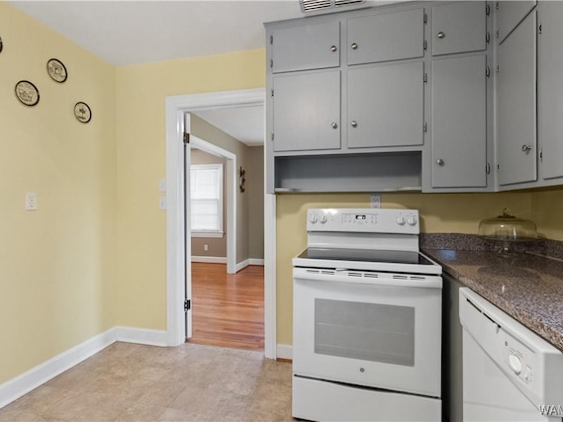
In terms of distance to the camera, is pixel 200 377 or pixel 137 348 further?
pixel 137 348

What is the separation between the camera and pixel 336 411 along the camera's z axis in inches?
64.9

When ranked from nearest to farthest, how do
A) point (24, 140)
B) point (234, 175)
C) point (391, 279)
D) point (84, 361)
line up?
point (391, 279) → point (24, 140) → point (84, 361) → point (234, 175)

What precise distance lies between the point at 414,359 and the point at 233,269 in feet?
13.3

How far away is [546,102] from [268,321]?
2094 mm

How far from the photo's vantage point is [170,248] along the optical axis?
2568mm

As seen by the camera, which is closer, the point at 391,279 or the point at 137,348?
the point at 391,279

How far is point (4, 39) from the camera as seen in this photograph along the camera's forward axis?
5.83 ft

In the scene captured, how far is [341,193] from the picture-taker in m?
2.29

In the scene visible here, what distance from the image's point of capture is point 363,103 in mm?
1971

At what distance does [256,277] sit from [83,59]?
148 inches

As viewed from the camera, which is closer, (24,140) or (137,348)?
(24,140)

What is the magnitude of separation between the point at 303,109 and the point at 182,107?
3.63ft

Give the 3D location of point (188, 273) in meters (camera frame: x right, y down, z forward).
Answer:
(-0.85, 0.57, 2.77)

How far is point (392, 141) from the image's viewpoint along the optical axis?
1.94 metres

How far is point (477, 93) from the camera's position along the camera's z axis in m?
1.84

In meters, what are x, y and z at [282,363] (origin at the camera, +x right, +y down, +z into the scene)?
(0.00, 1.15, 2.34)

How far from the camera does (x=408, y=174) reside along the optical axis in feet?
7.31

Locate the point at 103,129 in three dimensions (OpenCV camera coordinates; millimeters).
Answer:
(-1504, -684, 2539)

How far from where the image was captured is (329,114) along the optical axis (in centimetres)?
202

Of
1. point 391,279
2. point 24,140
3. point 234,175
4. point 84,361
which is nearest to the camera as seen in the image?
point 391,279

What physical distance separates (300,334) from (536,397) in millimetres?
1092

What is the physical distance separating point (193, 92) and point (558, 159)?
2.35 m
